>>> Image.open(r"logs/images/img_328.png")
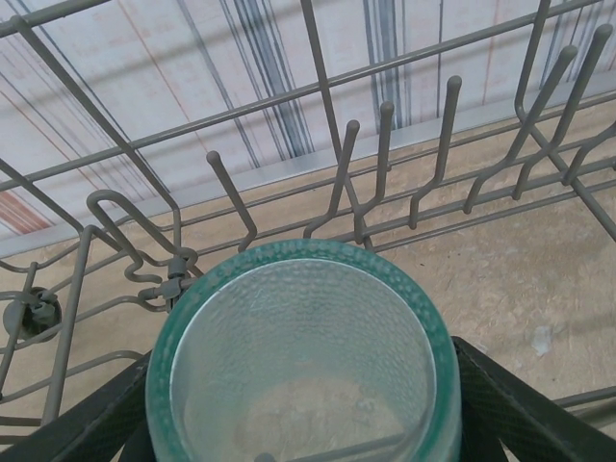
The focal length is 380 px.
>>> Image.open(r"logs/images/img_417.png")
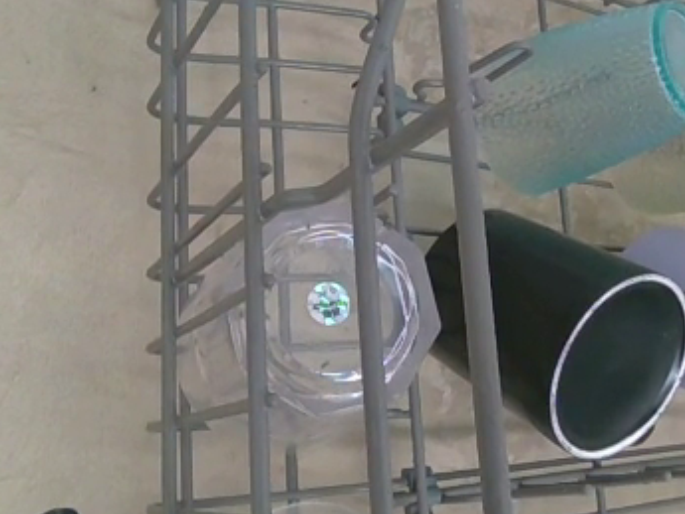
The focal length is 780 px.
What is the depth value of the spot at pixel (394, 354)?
About 9.5 in from the camera.
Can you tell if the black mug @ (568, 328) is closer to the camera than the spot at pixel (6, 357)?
yep
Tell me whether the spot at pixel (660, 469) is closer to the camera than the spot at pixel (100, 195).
nope
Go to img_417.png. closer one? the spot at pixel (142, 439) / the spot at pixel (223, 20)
The spot at pixel (142, 439) is nearer the lens.
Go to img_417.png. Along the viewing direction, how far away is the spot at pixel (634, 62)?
Depth: 12.4 in.
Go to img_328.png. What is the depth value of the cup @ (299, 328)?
It's about 3.0 in away.
